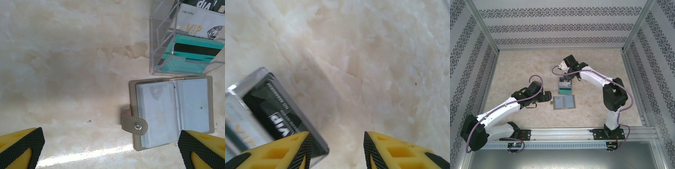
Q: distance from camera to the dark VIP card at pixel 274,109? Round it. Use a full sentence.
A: Relative to the camera, the dark VIP card at pixel 274,109 sits at a depth of 13 cm.
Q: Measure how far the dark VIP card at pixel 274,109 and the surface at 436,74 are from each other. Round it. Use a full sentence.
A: The distance separating the dark VIP card at pixel 274,109 and the surface at 436,74 is roughly 30 cm.
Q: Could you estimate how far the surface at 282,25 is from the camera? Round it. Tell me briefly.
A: The surface at 282,25 sits 18 cm from the camera.
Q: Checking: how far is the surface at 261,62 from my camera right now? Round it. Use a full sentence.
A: The camera sees the surface at 261,62 at a depth of 17 cm.
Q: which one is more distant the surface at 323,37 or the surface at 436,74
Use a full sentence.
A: Between the surface at 323,37 and the surface at 436,74, the more distant from the lens is the surface at 436,74.
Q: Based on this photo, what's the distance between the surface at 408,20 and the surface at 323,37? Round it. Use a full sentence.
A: The estimated distance from the surface at 323,37 to the surface at 408,20 is 17 cm.
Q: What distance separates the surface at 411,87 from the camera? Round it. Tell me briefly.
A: The surface at 411,87 is at a depth of 25 cm.
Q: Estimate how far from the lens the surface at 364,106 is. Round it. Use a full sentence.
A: From where the picture was taken, the surface at 364,106 is about 22 cm away.
